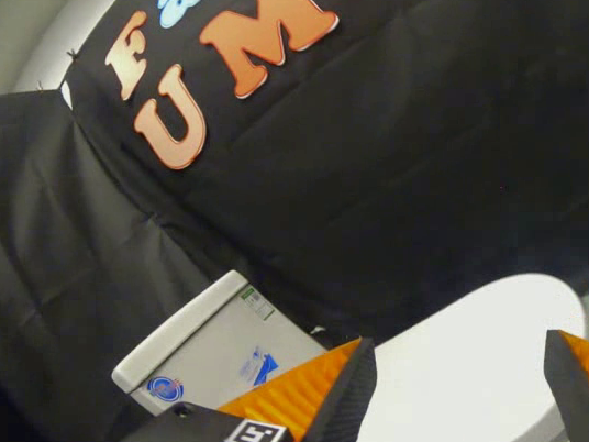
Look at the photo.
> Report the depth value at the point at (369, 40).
About 93.6 cm
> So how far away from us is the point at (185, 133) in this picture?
About 131.8 cm
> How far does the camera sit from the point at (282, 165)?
About 122.9 cm
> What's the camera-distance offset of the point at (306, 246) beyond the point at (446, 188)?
About 31.9 cm
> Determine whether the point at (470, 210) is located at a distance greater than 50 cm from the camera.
Yep
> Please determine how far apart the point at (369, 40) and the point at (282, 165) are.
About 55.2 cm
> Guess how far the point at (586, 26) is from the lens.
About 62.1 cm
